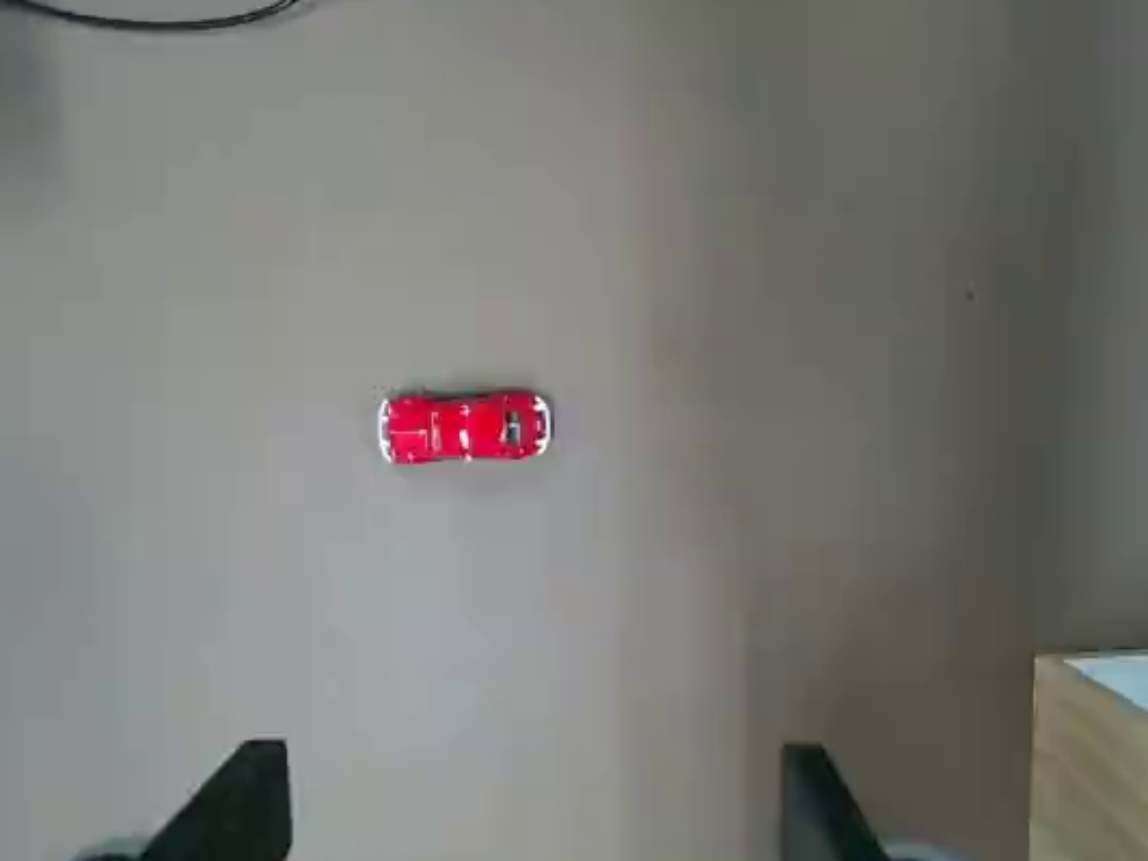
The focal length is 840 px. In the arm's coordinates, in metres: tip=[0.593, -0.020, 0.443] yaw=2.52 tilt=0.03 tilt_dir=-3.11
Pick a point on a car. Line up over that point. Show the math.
Car: pixel (462, 430)
Going straight down, the gripper lands at: (568, 488)
Error right in the picture ≈ -0.071 m
Error up in the picture ≈ 0.043 m
Picture right, in the arm's axes = (cos(yaw), sin(yaw)) = (cos(2.52), sin(2.52)) = (-0.813, 0.582)
Picture up, in the arm's axes = (-sin(yaw), cos(yaw)) = (-0.582, -0.813)
Move = error right × picture right + error up × picture up = -0.071 × (-0.813, 0.582) + 0.043 × (-0.582, -0.813) = (0.033, -0.076) m
Goal = tip + move = (0.593, -0.020) + (0.033, -0.076) = (0.626, -0.096) m
Length of the move = √(0.033² + (-0.076)²) = 0.083 m
Lined up already (within 0.02 m)? 0.083 ≥ 0.02, so no
